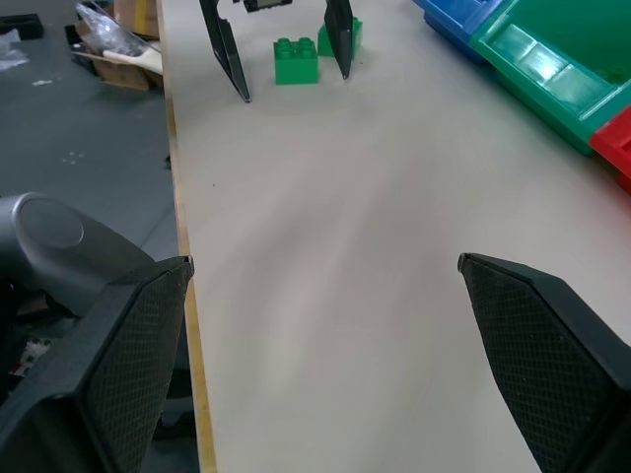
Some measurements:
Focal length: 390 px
The z-distance from the camera to the point at (149, 403) is 7.2 centimeters.
Of the point at (578, 158) and the point at (541, 290), the camera is closer to the point at (541, 290).
Between the point at (380, 400) and the point at (222, 158), the greater distance from the camera belongs to the point at (222, 158).
The distance from the camera to the point at (437, 426) is 13.2 centimeters.
